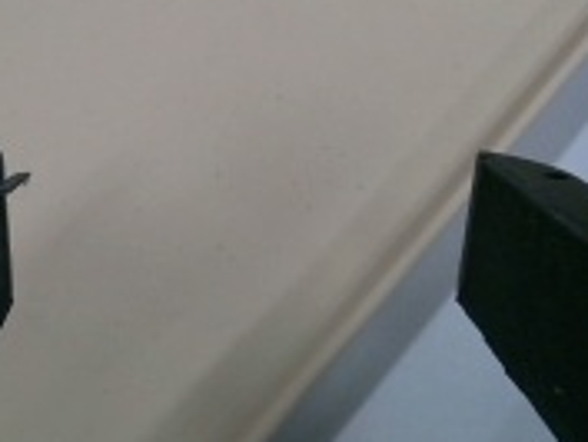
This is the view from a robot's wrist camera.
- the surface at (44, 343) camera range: 14.0 centimetres
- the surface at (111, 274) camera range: 14.7 centimetres
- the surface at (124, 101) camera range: 16.5 centimetres
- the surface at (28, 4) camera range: 17.5 centimetres
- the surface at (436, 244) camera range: 14.9 centimetres
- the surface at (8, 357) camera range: 13.9 centimetres
